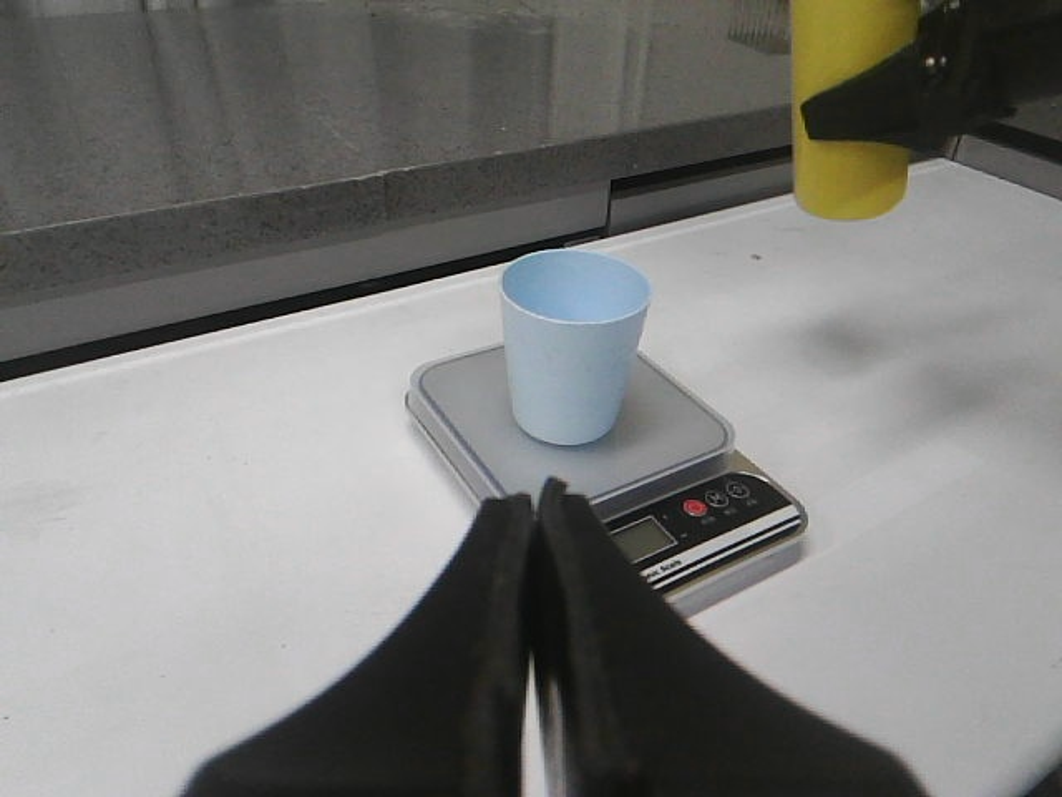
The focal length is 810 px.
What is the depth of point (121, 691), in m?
0.340
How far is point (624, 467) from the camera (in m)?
0.416
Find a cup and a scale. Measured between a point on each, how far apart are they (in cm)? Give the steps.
Cup: at (573, 303), depth ≈ 44.4 cm
Scale: at (694, 515), depth ≈ 41.1 cm
Gap across the image ≈ 12.5 cm
Depth gap = 44.4 − 41.1 = 3.3 cm
Straight-line distance = √(gap across the image² + depth gap²) = √(12.5² + 3.3²) = 12.9 cm
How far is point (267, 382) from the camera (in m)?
0.527
